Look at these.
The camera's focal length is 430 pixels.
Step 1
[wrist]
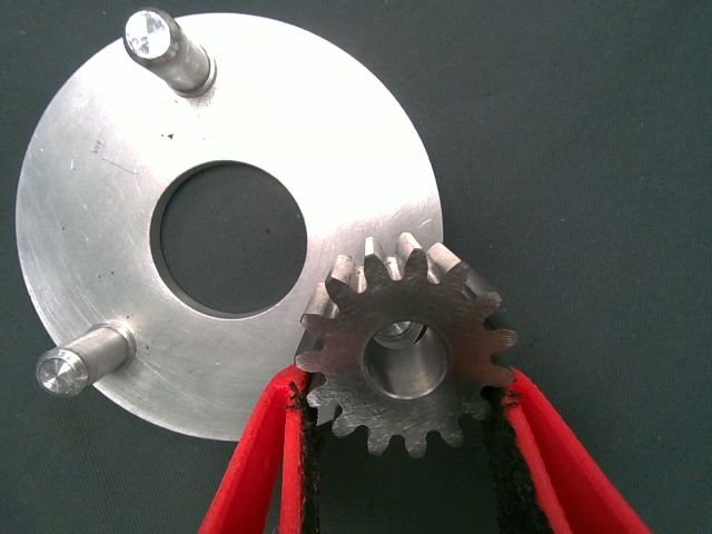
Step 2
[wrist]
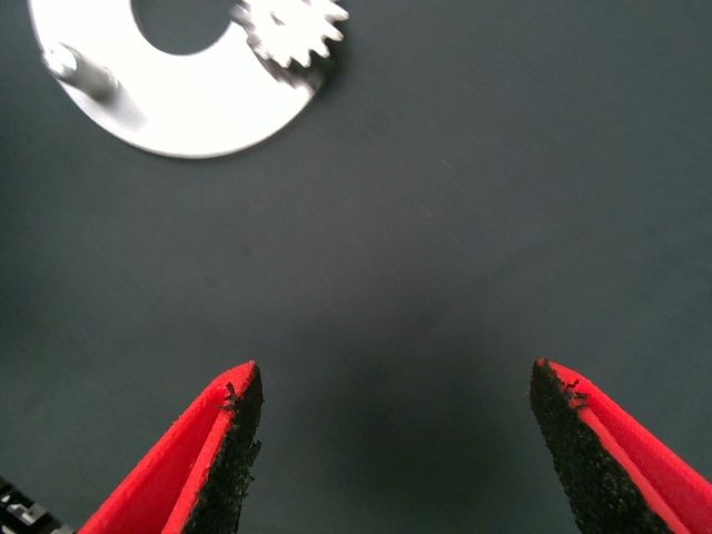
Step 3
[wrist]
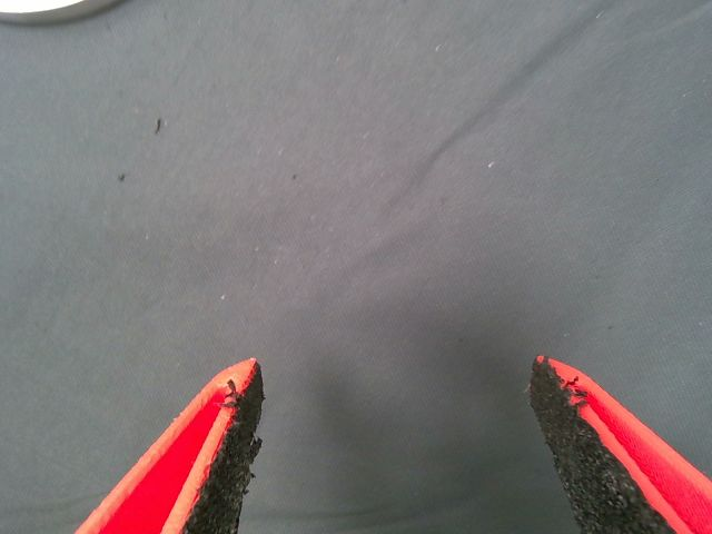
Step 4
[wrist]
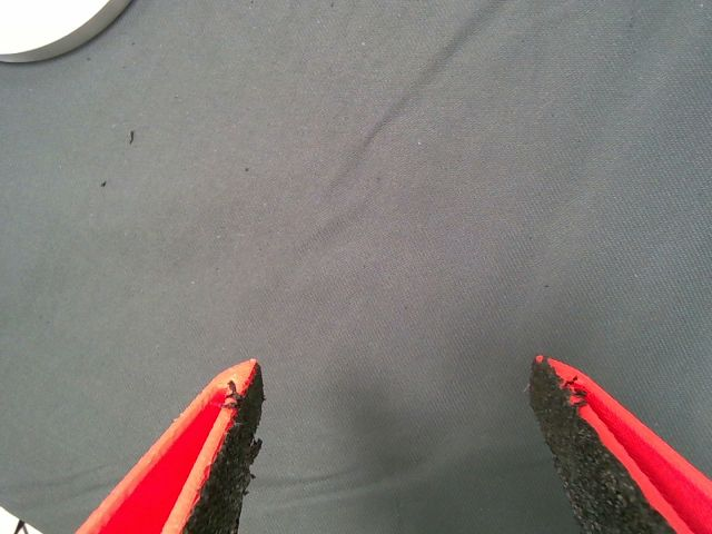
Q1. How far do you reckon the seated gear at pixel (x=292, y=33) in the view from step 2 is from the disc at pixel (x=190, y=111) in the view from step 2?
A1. Approx. 2.2 inches

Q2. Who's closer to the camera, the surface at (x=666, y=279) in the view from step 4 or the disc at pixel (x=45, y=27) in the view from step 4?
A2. The surface at (x=666, y=279) in the view from step 4

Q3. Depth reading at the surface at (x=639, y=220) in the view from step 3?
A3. Approx. 5.7 inches

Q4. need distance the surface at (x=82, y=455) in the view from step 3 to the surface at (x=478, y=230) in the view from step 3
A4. Approx. 6.6 inches

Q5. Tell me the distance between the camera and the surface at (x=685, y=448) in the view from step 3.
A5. Approx. 5.8 inches

